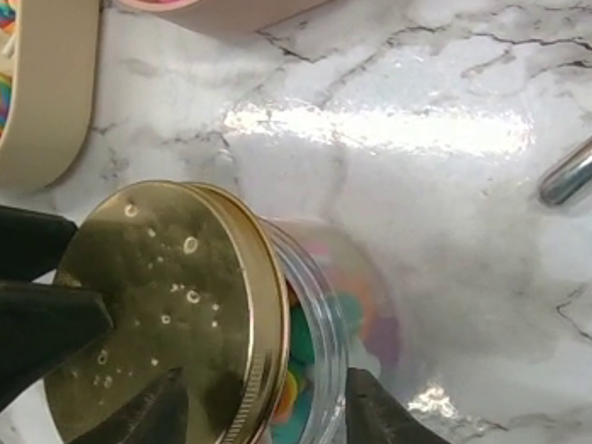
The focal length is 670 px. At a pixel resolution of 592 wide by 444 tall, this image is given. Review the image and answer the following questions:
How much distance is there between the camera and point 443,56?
21.3cm

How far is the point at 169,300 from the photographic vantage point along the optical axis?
0.166m

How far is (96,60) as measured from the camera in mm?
278

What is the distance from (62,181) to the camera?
286 mm

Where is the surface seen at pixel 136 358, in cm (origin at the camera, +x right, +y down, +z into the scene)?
(-4.1, 3.5, 17.1)

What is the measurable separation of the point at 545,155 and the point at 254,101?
0.333 ft

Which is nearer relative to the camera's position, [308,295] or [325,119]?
[308,295]

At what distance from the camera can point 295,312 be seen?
0.542 feet

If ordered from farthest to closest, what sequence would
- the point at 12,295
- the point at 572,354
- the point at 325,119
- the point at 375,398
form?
1. the point at 325,119
2. the point at 572,354
3. the point at 12,295
4. the point at 375,398

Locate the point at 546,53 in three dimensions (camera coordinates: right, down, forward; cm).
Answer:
(7.2, -4.8, 19.8)

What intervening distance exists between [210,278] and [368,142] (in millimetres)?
87

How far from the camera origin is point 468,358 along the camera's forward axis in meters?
0.205

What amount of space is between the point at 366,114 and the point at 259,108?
41 mm

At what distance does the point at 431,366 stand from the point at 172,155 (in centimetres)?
12.5

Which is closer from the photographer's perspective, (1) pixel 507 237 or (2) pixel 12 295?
(2) pixel 12 295

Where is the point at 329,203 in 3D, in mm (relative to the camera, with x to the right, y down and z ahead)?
(11, -6, 229)

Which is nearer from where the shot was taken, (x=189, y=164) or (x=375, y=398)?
(x=375, y=398)

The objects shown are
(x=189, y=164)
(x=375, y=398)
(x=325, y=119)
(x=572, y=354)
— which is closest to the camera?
(x=375, y=398)

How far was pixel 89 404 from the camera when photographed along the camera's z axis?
0.175m

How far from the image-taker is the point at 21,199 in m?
0.298

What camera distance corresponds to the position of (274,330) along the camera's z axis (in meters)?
0.154

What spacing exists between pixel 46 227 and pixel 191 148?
0.252ft

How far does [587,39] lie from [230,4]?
0.104m
